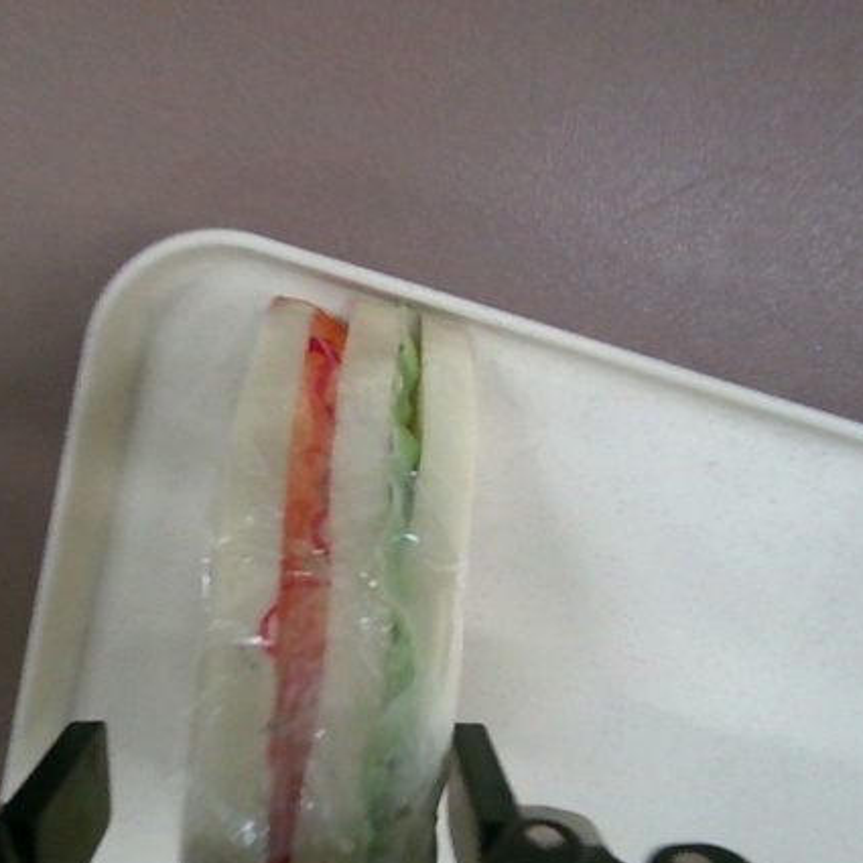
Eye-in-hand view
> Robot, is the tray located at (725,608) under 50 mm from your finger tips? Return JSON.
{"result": false}
